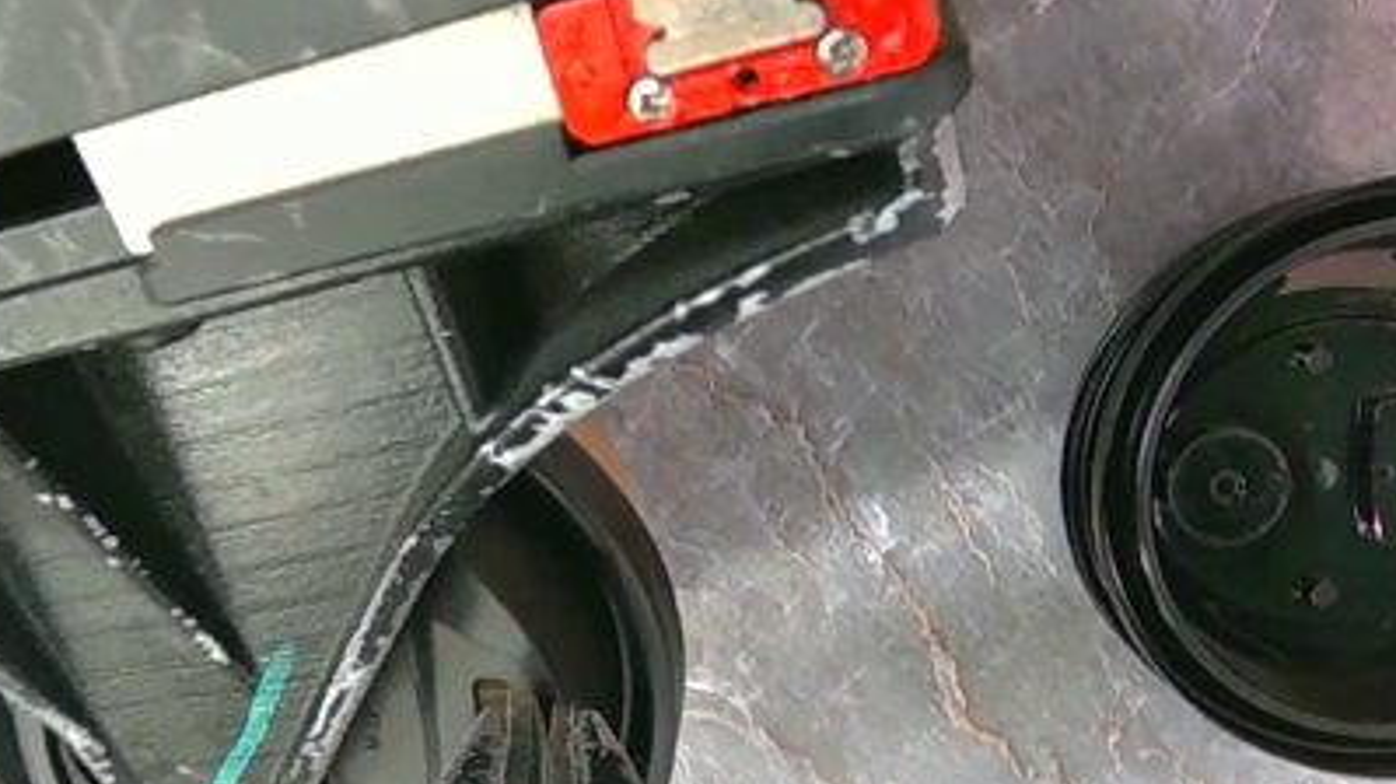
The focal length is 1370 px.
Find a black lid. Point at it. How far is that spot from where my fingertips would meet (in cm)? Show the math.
Where the fingertips would meet: pixel (539, 744), depth ≈ 14.9 cm
Black lid: pixel (1376, 460), depth ≈ 21.3 cm
Forward = object depth − fingertip depth = 21.3 − 14.9 = 6.4 cm
Right of the fingertips ≈ 13.0 cm
Down from the fingertips ≈ -3.5 cm
Total distance = √(forward² + right² + down²) = √(6.4² + 13.0² + (-3.5)²) = 14.9 cm
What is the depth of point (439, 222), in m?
0.08
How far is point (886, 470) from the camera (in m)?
0.25
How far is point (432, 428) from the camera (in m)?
0.11
